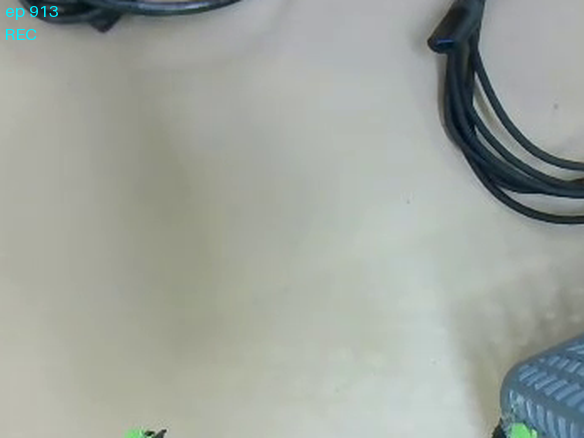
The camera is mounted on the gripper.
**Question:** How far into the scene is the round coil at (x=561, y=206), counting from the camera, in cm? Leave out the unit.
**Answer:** 30.1

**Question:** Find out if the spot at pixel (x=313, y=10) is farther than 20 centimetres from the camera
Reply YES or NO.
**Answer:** YES

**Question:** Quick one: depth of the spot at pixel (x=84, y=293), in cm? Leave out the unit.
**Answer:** 28.9

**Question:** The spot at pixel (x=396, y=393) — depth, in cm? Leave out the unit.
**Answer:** 29.2

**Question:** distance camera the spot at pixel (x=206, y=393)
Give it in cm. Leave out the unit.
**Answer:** 28.9

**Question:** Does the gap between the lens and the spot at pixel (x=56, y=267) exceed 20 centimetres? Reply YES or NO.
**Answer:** YES

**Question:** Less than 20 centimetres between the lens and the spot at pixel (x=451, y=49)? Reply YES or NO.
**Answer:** NO

